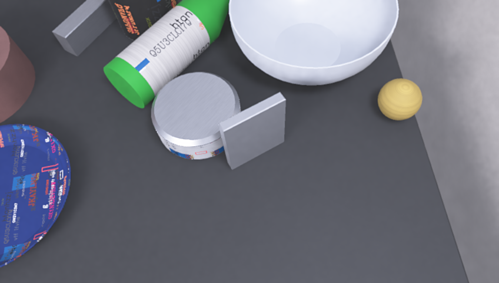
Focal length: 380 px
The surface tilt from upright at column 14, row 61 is 0°.
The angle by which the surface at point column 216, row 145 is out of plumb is 0°.
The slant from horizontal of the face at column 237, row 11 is 73°.
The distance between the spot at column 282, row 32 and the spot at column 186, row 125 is 174mm.
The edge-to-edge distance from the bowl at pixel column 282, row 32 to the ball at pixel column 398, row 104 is 24mm.
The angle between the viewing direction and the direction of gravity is 29°.
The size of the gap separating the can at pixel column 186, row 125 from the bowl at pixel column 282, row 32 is 30mm.
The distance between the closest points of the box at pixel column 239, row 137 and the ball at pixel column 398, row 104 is 97mm.
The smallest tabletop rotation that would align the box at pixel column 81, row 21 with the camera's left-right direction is 59°.
